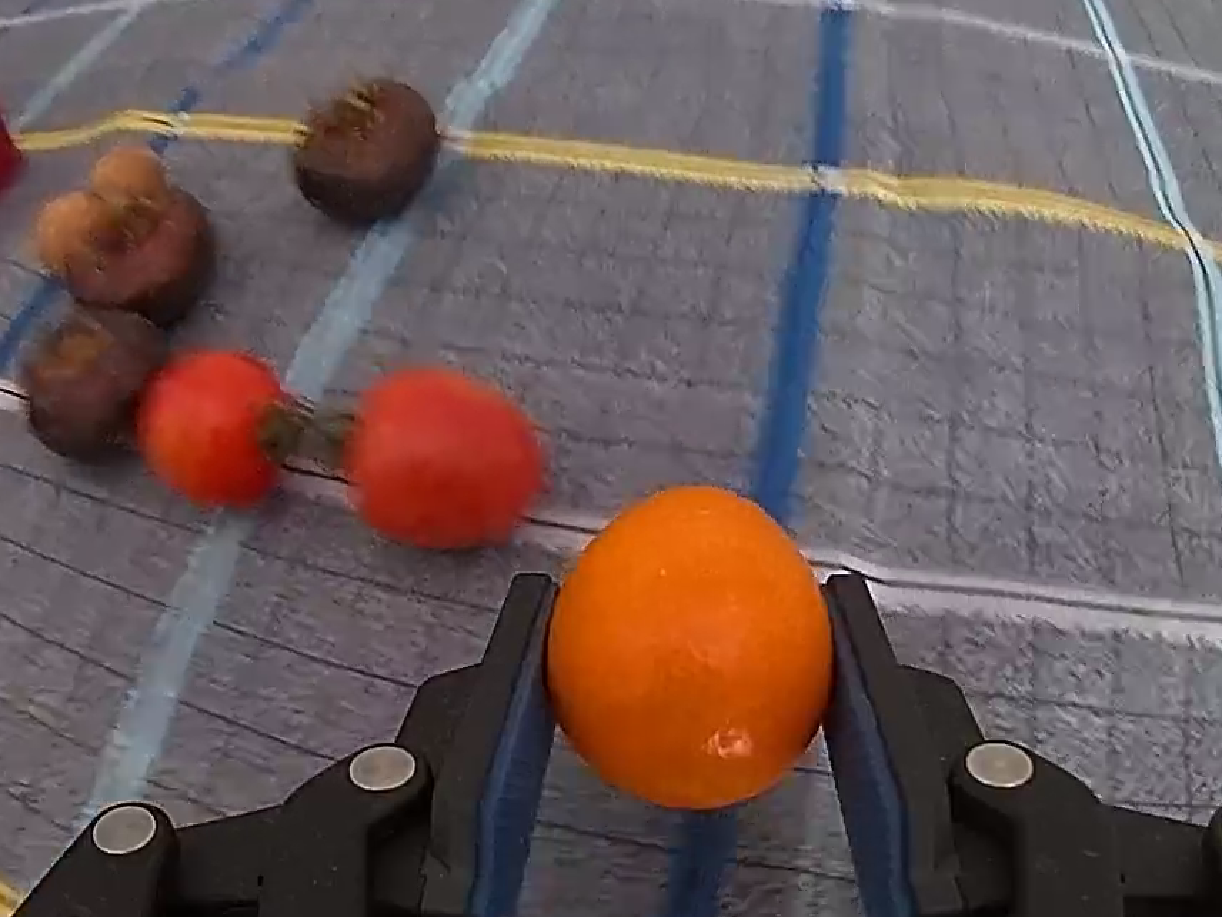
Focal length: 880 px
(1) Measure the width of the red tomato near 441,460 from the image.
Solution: ~35 millimetres
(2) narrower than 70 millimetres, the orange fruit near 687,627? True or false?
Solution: true
